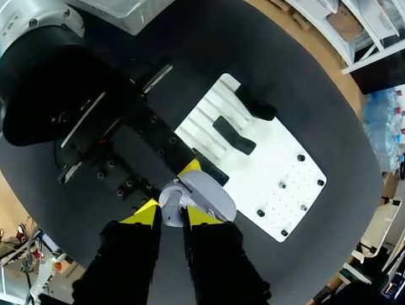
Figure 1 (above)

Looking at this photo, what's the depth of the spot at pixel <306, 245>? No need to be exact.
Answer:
It's roughly 32cm from the lens.
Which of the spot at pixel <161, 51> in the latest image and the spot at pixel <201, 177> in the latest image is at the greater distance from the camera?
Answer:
Probably the spot at pixel <161, 51> in the latest image.
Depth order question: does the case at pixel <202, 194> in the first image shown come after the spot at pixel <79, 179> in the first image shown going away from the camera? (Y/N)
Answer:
N
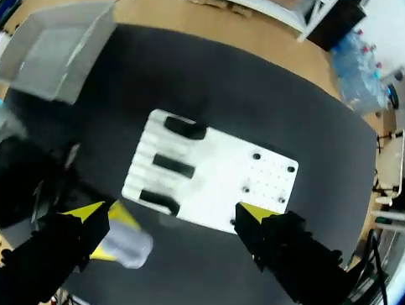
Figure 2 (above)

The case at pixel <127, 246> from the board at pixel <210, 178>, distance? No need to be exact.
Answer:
roughly 19cm
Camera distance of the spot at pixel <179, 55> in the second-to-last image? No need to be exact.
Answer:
Around 26cm.
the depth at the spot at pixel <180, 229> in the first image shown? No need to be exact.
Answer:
Depth: 28cm.
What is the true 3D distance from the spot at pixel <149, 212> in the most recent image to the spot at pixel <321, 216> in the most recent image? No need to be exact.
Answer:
Roughly 37cm in a straight line.
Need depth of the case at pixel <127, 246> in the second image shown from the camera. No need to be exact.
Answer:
Around 13cm.
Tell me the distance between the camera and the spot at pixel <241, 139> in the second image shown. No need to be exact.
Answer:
Its depth is about 31cm.
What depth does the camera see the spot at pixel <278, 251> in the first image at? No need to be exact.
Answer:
That's 31cm.
